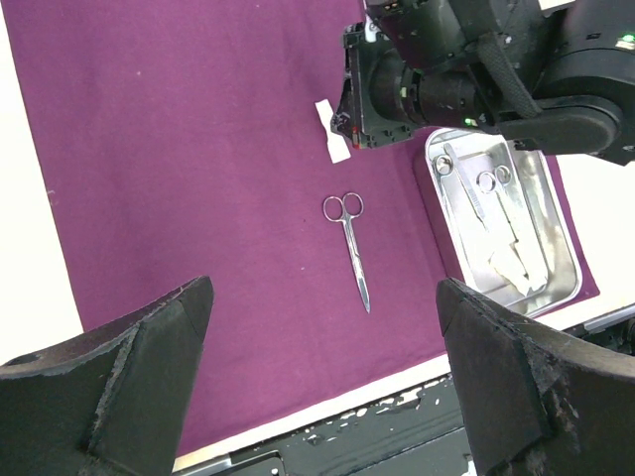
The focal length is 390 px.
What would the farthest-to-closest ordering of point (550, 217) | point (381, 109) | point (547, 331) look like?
point (550, 217) → point (381, 109) → point (547, 331)

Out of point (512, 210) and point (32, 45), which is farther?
point (512, 210)

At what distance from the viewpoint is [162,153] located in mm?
401

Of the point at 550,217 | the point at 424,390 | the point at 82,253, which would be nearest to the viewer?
the point at 82,253

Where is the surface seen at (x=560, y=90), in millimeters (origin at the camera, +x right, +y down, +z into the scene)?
(122, -76, 196)

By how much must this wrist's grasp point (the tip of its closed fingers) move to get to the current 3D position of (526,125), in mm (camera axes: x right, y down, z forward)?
(110, -80, 59)

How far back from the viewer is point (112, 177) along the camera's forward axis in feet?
1.270

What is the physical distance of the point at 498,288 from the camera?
0.489 metres

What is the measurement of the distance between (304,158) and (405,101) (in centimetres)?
17.5

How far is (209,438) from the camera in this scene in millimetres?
390

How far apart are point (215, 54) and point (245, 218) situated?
186mm

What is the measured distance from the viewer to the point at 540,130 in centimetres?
20.6

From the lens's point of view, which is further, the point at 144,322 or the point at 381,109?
the point at 381,109

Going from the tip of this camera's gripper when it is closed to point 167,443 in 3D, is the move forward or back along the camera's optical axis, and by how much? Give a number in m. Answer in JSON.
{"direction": "back", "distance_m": 0.040}

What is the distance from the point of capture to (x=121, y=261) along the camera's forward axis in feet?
1.257

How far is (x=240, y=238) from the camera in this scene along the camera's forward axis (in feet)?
1.361

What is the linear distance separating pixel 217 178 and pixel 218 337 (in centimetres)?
16.8

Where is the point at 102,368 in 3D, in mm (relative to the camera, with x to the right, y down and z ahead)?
(-45, 26, 78)

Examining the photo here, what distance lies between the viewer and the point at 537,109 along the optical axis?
202mm

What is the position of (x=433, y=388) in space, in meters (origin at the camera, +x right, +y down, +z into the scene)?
(0.131, 0.178, 0.457)

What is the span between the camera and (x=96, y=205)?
38.1 centimetres

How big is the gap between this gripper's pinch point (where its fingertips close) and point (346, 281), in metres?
0.294

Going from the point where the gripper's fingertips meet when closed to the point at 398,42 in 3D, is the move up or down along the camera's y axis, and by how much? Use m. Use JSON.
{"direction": "up", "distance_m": 0.133}

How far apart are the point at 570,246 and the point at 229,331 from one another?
419 mm

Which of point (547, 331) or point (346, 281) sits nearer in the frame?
point (547, 331)

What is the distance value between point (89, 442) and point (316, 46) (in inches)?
18.39

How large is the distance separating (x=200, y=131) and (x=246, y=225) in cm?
11.2
